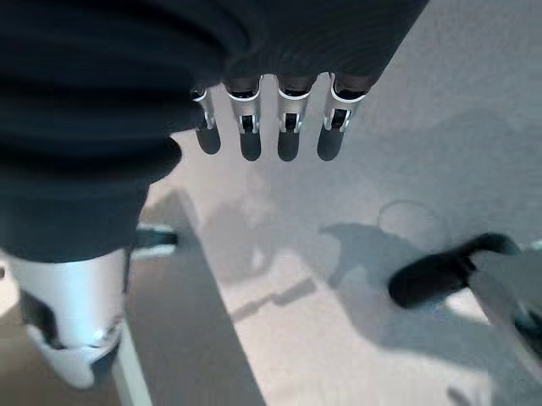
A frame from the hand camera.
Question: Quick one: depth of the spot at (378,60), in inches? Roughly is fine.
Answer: 3 inches

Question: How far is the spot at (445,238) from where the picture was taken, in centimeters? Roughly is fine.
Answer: 49 centimeters

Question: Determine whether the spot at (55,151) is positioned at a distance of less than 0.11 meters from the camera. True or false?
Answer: true

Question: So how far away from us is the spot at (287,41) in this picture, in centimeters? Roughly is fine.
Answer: 7 centimeters

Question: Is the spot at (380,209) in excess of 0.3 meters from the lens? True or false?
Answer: true

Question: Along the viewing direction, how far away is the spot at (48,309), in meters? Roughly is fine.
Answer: 0.16 meters

